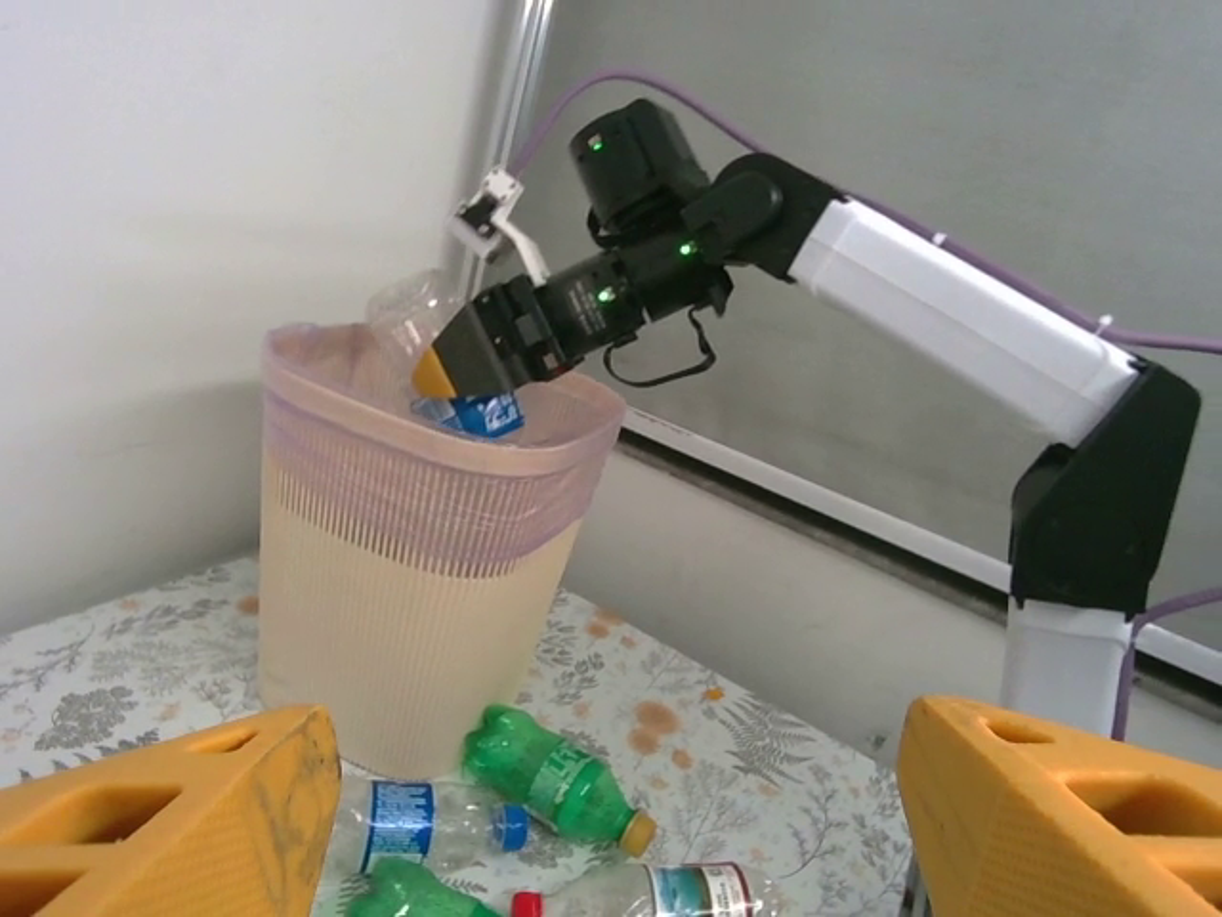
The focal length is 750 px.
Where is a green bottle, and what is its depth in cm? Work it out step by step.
Location: (531, 765)
Endpoints: (475, 730), (649, 841)
Span in pixels = √((649 − 475)² + (841 − 730)²) = 206 px
Actual span ≈ 15.8 cm
Distance = focal length × actual span / span in pixels = 750 × 15.8 / 206 = 57.5 cm
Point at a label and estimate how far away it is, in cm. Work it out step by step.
Location: (401, 807)
Endpoints: (370, 824), (432, 831)
Span in pixels = √((432 − 370)² + (831 − 824)²) = 62 px
Actual span ≈ 4.1 cm
Distance = focal length × actual span / span in pixels = 750 × 4.1 / 62 = 49.6 cm
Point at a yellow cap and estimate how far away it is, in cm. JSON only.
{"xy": [638, 835], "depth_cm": 55.3}
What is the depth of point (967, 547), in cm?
79.7
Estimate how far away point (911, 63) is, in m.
0.74
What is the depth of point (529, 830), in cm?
57.6
